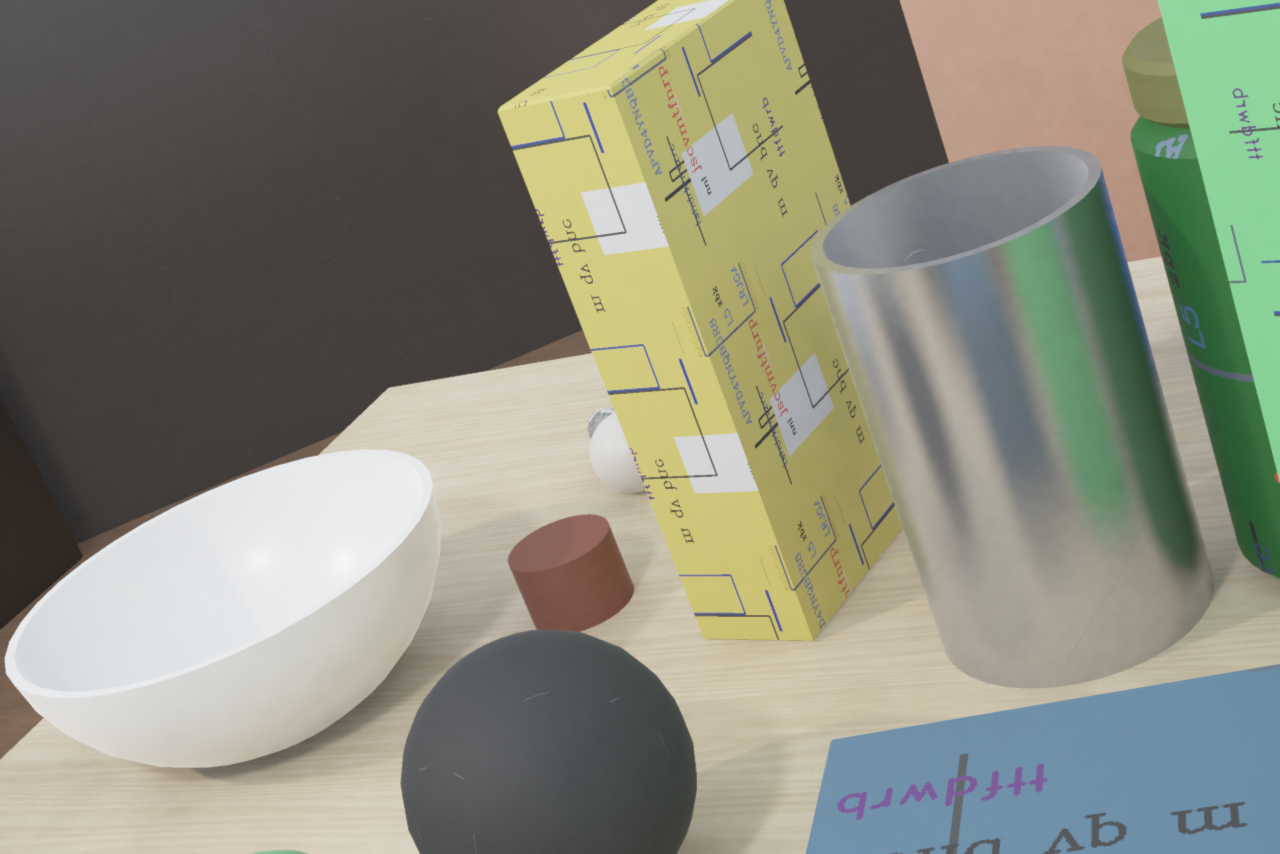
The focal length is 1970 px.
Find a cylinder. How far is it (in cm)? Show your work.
Pixel: (571, 573)
Edges: (522, 594), (621, 555)
Size in pixels = sqrt((621 - 522)^2 + (594 - 555)^2) = 106 px
Physical size ≈ 3.1 cm
Distance from the camera = focal length * physical size / size in pixels = 1970 * 3.1 / 106 = 57.6 cm
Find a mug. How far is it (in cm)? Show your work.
Pixel: (1018, 415)
Edges: (941, 166), (1110, 674)
Size in pixels = sqrt((1110 - 941)^2 + (674 - 166)^2) = 535 px
Physical size ≈ 13.0 cm
Distance from the camera = focal length * physical size / size in pixels = 1970 * 13.0 / 535 = 47.9 cm
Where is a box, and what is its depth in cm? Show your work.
Pixel: (714, 302)
Edges: (627, 21), (850, 592)
Size in pixels = sqrt((850 - 627)^2 + (592 - 21)^2) = 613 px
Physical size ≈ 16.6 cm
Distance from the camera = focal length * physical size / size in pixels = 1970 * 16.6 / 613 = 53.3 cm
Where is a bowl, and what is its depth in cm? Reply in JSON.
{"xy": [230, 599], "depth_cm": 64.4}
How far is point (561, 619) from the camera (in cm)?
57.8
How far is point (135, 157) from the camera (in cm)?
356.1
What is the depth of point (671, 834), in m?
0.427
